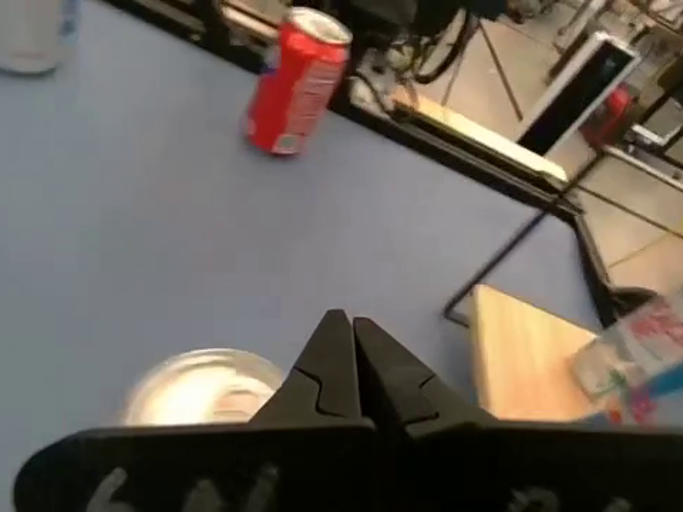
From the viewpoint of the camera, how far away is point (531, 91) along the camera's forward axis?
3683 millimetres

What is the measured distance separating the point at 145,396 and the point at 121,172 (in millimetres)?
261

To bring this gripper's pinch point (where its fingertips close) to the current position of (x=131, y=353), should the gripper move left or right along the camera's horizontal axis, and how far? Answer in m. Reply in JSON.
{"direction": "left", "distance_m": 0.125}

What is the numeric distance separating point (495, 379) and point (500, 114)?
3.21m

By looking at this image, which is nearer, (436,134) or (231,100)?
(231,100)

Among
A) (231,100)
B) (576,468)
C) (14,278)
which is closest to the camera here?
(576,468)

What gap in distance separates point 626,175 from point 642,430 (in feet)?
13.58

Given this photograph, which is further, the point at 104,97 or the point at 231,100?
the point at 231,100

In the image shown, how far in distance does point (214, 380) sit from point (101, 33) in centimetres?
45.3

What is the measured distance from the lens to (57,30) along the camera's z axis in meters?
0.36

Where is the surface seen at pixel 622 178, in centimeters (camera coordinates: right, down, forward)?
(204.9, -56.7, 350.7)

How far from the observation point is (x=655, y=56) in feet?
13.38

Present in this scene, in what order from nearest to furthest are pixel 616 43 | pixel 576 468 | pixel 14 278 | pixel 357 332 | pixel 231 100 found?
pixel 576 468
pixel 357 332
pixel 14 278
pixel 231 100
pixel 616 43

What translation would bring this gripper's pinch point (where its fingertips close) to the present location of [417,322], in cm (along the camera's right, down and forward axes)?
(5.8, 3.5, 27.4)

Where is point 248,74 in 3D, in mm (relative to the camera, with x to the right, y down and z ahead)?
(-107, -207, 523)

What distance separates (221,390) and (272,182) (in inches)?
11.59

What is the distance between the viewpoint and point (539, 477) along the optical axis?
0.04 m

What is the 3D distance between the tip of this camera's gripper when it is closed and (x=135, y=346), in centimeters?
20.1

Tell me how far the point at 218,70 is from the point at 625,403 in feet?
1.55

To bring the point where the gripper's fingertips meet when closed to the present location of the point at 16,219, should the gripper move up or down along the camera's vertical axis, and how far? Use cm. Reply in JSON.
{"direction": "up", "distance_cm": 4.2}

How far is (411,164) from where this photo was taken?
0.55 metres

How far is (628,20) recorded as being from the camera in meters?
4.38

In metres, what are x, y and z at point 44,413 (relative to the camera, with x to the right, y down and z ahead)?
(-0.149, 0.079, 0.220)

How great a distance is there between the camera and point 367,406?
8.2 centimetres

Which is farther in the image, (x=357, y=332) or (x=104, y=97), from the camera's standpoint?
(x=104, y=97)

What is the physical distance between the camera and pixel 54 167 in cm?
32.0

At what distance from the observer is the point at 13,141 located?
317 millimetres
